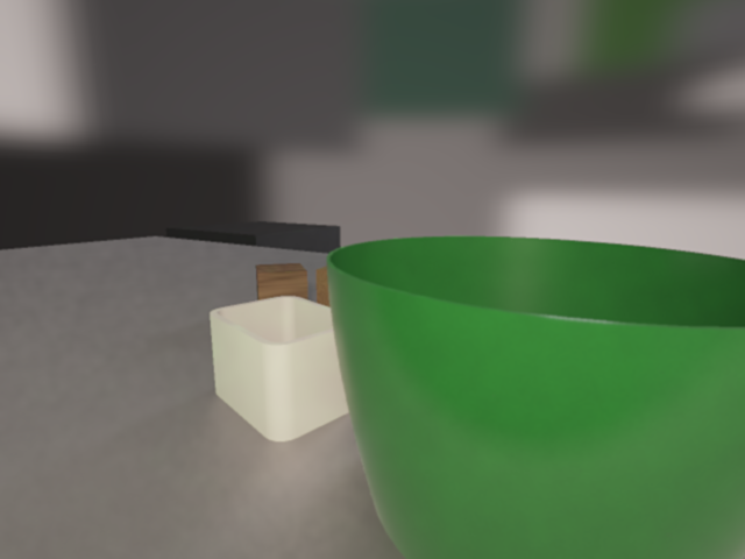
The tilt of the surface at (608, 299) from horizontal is 82°.
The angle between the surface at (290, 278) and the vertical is 0°.
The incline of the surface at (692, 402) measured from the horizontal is 84°.
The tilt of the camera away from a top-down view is 78°.
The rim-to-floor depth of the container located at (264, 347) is 4.2 cm.
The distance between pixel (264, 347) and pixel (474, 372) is 11.1 cm.
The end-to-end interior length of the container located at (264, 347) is 6.4 cm.
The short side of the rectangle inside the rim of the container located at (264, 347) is 4.7 cm.
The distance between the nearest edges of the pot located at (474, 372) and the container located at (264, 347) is 1.5 cm.
